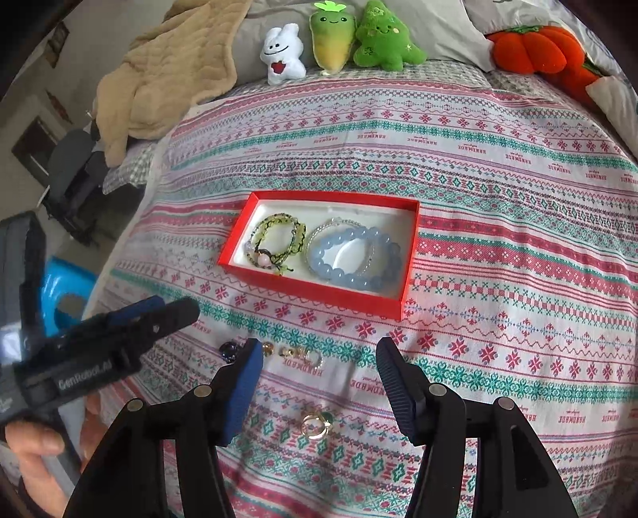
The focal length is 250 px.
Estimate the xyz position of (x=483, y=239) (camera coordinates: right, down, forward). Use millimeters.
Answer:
(162, -40, 204)

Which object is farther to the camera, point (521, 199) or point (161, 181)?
point (161, 181)

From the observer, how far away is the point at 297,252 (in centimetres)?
22.8

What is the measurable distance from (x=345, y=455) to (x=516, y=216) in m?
0.292

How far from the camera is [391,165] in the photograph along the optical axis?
0.267m

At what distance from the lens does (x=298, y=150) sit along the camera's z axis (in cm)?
33.2

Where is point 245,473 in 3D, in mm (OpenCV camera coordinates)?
(-70, 181, 170)

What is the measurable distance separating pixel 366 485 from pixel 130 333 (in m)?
0.196

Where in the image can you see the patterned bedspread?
(499, 256)

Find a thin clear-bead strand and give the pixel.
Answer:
(330, 224)

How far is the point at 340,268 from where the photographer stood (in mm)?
199

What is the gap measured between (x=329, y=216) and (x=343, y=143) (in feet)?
0.502

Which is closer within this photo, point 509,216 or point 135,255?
point 509,216

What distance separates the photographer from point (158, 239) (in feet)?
1.115

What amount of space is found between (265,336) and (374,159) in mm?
247

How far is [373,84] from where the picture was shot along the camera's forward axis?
31.2 centimetres

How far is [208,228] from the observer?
0.313 meters

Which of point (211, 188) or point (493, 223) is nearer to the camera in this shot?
point (493, 223)

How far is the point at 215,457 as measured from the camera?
0.170ft
